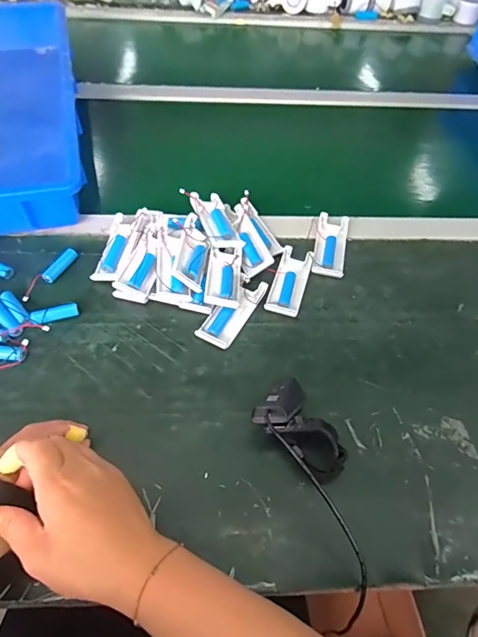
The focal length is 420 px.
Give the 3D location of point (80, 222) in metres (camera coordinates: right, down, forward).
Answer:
(-0.206, -0.124, 0.556)

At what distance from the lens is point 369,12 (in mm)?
987

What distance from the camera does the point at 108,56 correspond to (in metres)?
1.03

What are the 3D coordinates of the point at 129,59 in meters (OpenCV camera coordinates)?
(-0.266, -0.625, 1.049)

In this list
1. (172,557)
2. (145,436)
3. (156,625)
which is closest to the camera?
(156,625)

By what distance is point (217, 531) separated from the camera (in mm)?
357

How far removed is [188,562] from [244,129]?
1359mm

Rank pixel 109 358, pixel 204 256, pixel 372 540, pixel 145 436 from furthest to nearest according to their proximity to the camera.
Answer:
pixel 204 256 > pixel 109 358 > pixel 145 436 > pixel 372 540

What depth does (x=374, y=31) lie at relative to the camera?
1.01 m

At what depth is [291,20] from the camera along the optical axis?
38.51 inches

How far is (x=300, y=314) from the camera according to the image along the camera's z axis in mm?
498

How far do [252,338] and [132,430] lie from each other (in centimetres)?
16.2

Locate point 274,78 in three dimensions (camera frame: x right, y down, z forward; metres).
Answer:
(0.093, -0.616, 1.117)

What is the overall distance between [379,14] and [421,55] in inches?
5.65

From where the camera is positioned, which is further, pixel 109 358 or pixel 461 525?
pixel 109 358

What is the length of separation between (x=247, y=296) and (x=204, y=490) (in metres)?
0.23

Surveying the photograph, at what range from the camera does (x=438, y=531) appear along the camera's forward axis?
36.4 centimetres

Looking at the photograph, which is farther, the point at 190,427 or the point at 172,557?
the point at 190,427

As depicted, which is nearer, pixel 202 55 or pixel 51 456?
pixel 51 456

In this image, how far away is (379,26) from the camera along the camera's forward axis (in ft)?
3.27

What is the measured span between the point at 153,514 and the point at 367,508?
192 mm

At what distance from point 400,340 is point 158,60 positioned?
0.96 meters

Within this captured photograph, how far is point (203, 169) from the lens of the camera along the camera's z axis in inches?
55.49
